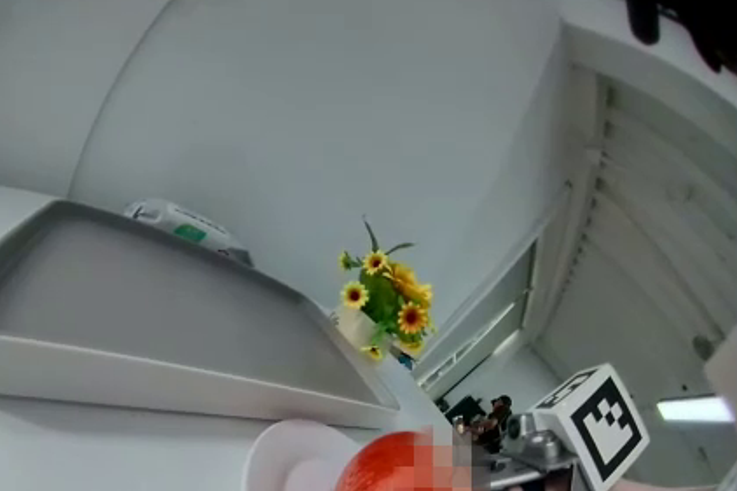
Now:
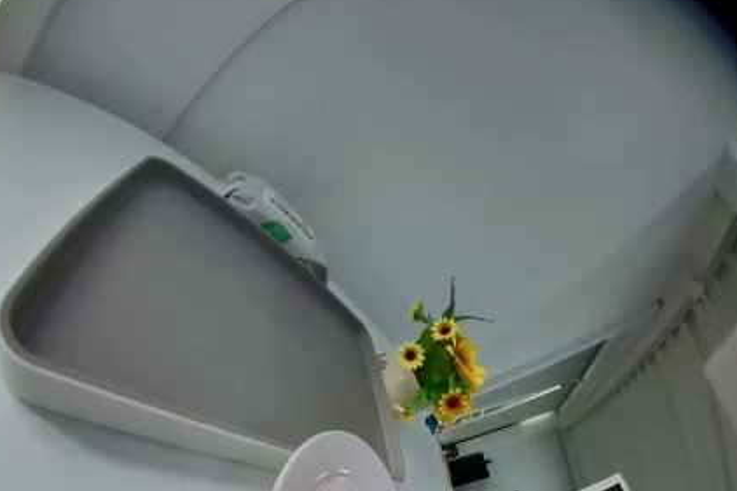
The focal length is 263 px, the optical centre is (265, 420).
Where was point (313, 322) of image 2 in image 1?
[251, 298]
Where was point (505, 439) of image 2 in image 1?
[486, 373]
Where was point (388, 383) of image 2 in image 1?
[347, 333]
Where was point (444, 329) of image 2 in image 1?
[375, 261]
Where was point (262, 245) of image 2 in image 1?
[178, 246]
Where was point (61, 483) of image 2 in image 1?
[17, 463]
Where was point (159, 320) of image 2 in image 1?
[94, 309]
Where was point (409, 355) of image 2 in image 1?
[353, 295]
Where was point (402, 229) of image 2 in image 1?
[307, 207]
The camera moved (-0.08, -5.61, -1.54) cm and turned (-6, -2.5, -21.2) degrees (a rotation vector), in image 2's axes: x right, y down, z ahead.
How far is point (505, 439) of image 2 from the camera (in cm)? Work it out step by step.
In image 1: (486, 373)
Lens distortion: too large to triangulate
Depth ≈ 344.9 cm
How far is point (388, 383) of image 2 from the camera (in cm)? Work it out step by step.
In image 1: (347, 333)
Lens distortion: small
With the camera's turn undone = (347, 333) rotated by (6, 2.5, 21.2) degrees = (395, 340)
Disparity in y = 340 - 383 = -43 px
Pixels from centre = 340 - 420 = -80 px
Depth = (focal length * move down - pixels from centre * move ahead) / disparity = (263 * (-5.61) - (-80) * (-1.54)) / (-43) = (-1475.43 - 123.2) / (-43) = -1598.63 / (-43) = 37.2 cm
